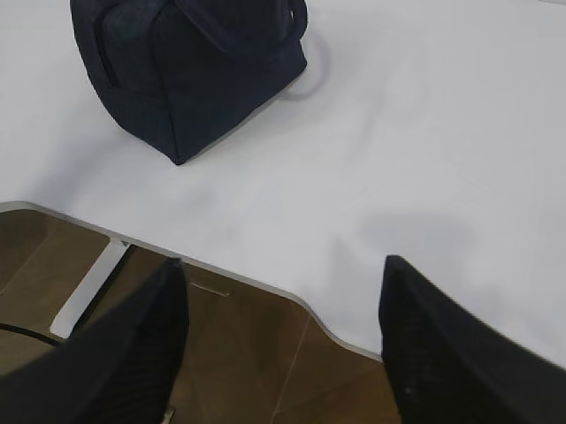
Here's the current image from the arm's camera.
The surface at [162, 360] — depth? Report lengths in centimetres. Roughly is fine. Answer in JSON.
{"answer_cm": 10}
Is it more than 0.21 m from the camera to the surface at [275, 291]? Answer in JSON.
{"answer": true}
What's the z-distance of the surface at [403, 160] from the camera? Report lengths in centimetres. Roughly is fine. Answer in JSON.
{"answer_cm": 48}
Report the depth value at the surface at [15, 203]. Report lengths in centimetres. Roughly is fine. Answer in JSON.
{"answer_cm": 47}
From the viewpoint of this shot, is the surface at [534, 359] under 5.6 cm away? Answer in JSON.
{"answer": false}
